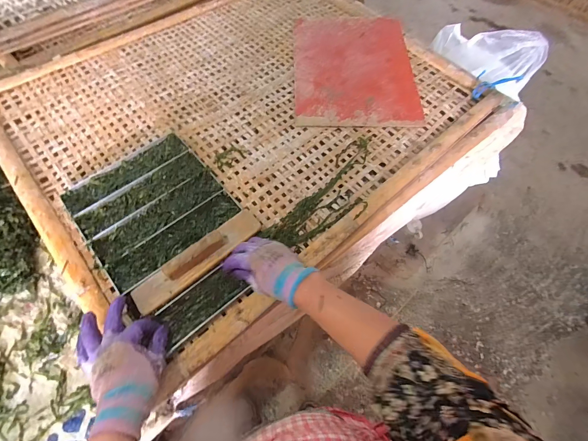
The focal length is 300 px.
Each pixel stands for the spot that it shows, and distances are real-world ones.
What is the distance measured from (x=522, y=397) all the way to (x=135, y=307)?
1.553 meters

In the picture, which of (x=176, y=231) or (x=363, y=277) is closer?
(x=176, y=231)

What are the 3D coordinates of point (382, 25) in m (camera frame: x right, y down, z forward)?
(0.255, -0.560, 0.867)

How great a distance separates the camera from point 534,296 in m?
1.503

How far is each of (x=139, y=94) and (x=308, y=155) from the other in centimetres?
42.7

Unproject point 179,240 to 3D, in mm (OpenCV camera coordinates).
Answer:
(-202, 35, 530)

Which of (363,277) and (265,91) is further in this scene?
(363,277)

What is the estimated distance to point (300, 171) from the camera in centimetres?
63.3

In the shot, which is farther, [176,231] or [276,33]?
[276,33]

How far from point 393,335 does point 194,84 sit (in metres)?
0.707

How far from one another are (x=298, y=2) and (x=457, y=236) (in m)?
1.290

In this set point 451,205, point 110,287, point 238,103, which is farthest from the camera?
point 451,205

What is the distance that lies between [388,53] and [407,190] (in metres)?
0.416

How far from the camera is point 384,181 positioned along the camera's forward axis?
63.2cm

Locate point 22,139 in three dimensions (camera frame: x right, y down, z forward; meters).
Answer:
(-0.576, -0.171, 0.636)

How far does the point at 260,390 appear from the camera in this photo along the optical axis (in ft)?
3.902

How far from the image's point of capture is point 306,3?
0.932m

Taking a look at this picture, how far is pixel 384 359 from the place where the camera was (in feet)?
1.123

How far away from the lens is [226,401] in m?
1.181

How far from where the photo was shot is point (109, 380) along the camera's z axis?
36.6 cm

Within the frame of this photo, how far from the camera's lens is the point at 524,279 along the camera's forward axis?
1.554m

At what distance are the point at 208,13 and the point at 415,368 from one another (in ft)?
3.366

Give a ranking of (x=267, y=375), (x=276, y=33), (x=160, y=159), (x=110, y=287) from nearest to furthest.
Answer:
(x=110, y=287) → (x=160, y=159) → (x=276, y=33) → (x=267, y=375)
